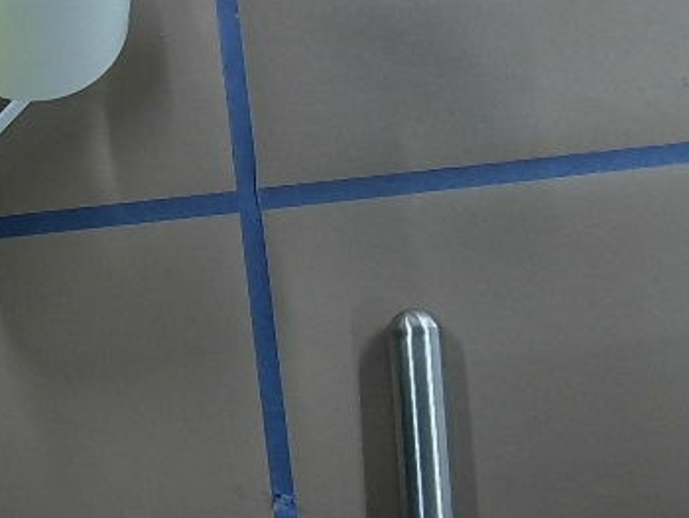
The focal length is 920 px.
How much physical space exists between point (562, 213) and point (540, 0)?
97 mm

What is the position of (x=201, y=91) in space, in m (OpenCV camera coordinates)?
(-0.064, -0.075, 0.405)

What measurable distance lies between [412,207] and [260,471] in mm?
134

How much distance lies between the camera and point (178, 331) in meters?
0.395

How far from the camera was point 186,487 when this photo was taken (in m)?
0.391

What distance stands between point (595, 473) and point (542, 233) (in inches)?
4.28

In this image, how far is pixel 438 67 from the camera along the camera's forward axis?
0.422 metres

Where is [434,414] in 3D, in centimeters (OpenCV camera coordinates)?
(3.7, 6.6, 39.1)

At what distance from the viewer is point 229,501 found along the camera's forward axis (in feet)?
1.290

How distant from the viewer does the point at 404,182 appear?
416mm

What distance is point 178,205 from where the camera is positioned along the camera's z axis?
0.400 metres

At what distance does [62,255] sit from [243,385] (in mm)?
98

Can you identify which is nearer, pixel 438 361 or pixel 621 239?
pixel 438 361

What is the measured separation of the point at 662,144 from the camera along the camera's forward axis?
17.10 inches

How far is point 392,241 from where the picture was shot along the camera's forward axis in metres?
0.413

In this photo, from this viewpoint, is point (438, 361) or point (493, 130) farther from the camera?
point (493, 130)

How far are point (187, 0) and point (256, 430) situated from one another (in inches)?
7.62

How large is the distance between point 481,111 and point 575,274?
0.277ft

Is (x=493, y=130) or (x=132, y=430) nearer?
(x=132, y=430)

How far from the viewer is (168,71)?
1.324 feet

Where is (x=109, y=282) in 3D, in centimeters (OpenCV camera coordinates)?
(-10.3, 1.0, 39.2)
